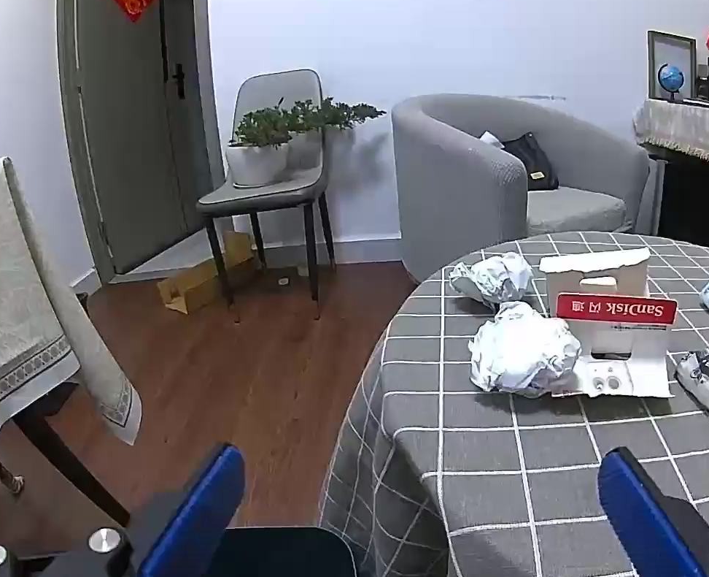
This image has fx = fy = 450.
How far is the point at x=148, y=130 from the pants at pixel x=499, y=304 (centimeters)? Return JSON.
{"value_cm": null}
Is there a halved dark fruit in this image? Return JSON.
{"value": false}
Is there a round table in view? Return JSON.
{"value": true}
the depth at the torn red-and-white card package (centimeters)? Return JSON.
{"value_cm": 24}
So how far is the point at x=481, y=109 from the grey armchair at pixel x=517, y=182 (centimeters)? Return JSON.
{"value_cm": 70}
